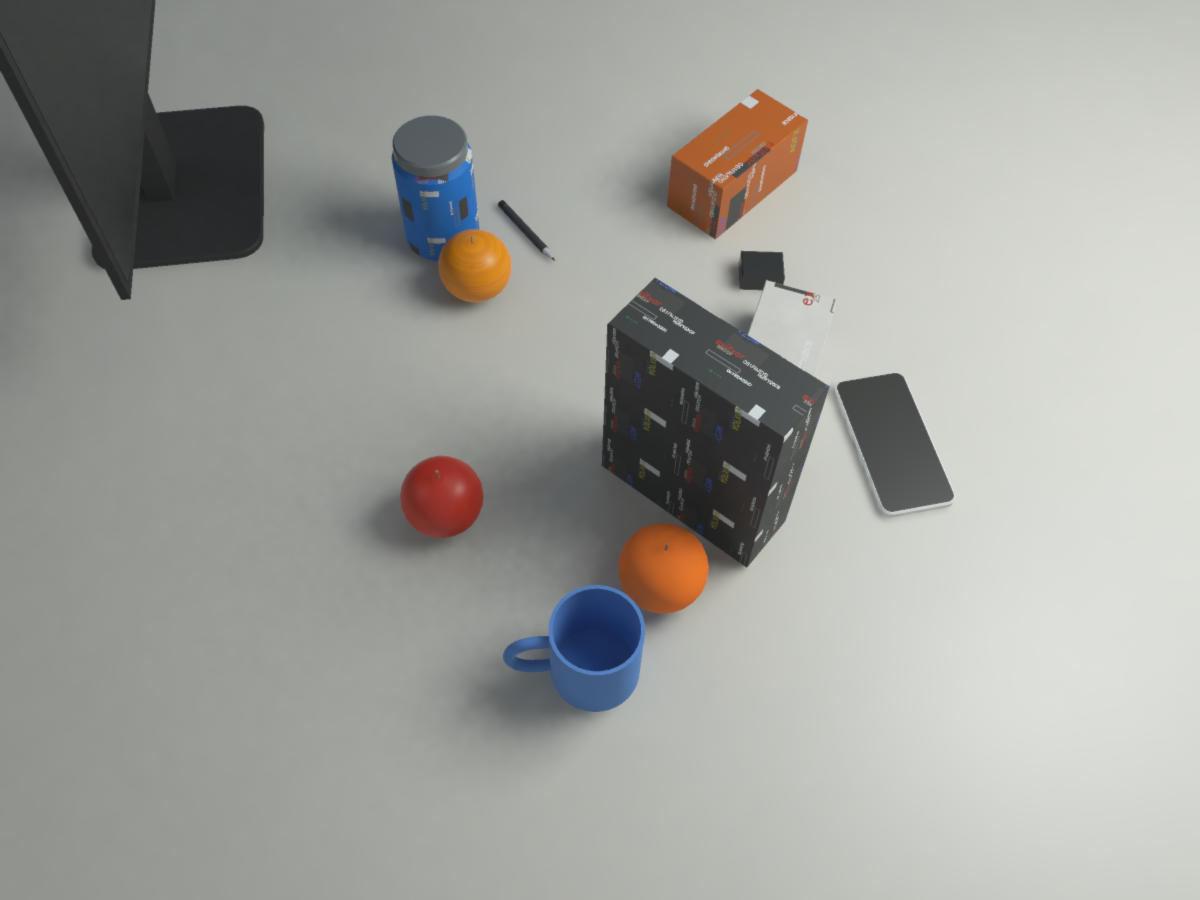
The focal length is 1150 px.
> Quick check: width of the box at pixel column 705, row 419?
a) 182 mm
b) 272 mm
a
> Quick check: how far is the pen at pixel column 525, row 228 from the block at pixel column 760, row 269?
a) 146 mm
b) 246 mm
b
